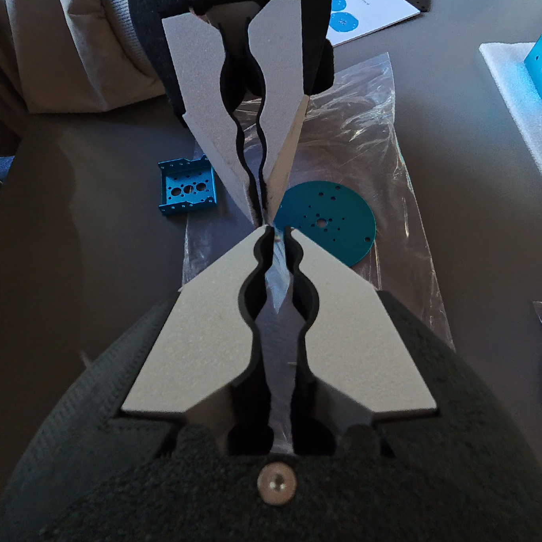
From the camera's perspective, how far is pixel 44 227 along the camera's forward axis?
246 mm

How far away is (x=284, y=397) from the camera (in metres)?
0.191

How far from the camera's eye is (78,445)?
61mm

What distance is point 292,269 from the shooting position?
0.130 m

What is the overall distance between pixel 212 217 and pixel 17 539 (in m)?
0.212

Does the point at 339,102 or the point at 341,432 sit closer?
the point at 341,432

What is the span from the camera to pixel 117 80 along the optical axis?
27.0 cm

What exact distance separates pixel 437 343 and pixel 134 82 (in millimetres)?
312

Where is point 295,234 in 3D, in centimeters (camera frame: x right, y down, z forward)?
(1.1, -1.5, 12.7)

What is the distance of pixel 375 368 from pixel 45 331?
0.723 ft

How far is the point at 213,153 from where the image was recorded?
0.511 ft

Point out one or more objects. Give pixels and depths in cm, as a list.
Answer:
- blue square bracket (186,186): 25.6 cm
- blue round perforated plate (326,229): 23.6 cm
- printed leaflet (359,3): 35.4 cm

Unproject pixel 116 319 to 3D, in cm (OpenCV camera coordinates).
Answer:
(-10.0, 3.1, 21.5)

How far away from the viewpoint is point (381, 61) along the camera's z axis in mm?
274

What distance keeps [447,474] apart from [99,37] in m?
0.326

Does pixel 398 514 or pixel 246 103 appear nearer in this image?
pixel 398 514

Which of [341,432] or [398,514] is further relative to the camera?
[341,432]

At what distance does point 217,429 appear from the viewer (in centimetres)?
7.1
